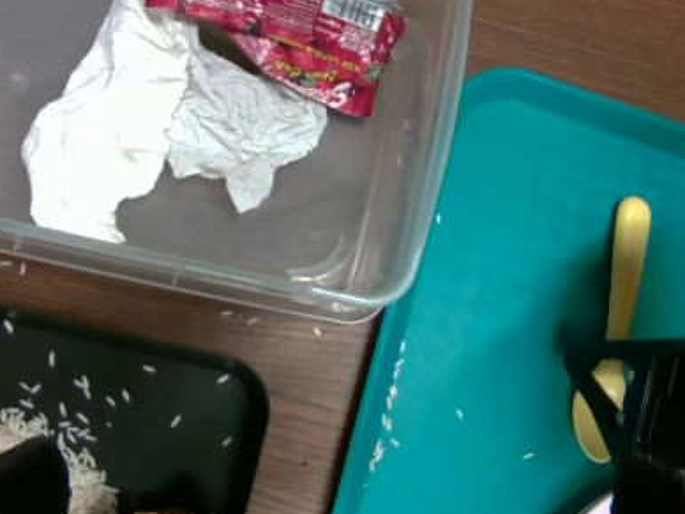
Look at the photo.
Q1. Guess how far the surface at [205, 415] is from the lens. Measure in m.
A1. I'd say 0.307m.

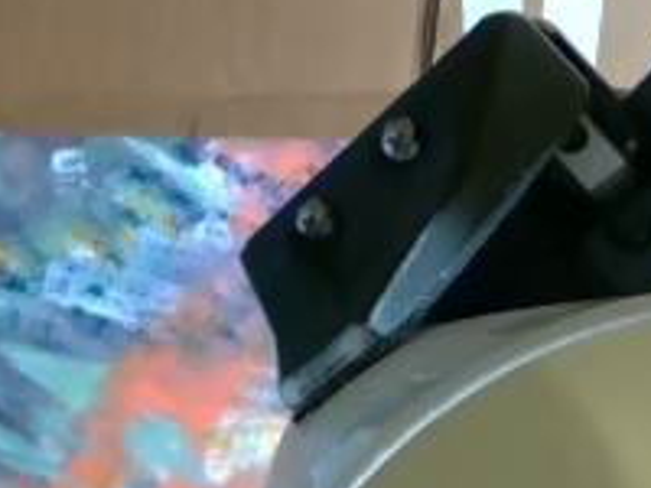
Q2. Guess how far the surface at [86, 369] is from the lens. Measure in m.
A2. I'd say 1.128m.

